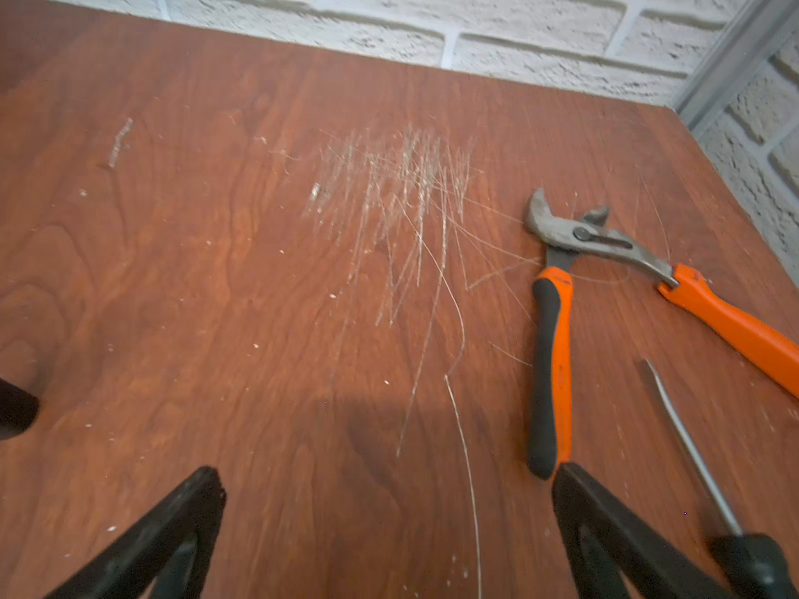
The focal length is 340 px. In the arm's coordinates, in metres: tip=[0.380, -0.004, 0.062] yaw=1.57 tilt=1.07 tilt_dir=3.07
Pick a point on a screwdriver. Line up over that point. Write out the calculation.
Screwdriver: at (751, 560)
Spot straight below the gripper: (377, 504)
Gap right in the image ≈ 0.149 m
Gap up in the image ≈ -0.016 m
Image right, in the arm's axes = (cos(yaw), sin(yaw)) = (cos(1.57), sin(1.57)) = (0.001, 1.000)
Image up, in the arm's axes = (-sin(yaw), cos(yaw)) = (-1.000, 0.001)
Move = gap right × image right + gap up × image up = 0.149 × (0.001, 1.000) + (-0.016) × (-1.000, 0.001) = (0.016, 0.149) m
Goal = tip + move = (0.380, -0.004) + (0.016, 0.149) = (0.396, 0.145) m
Length of the move = √(0.016² + 0.149²) = 0.150 m
Lined up already (within 0.02 m)? 0.150 ≥ 0.02, so no
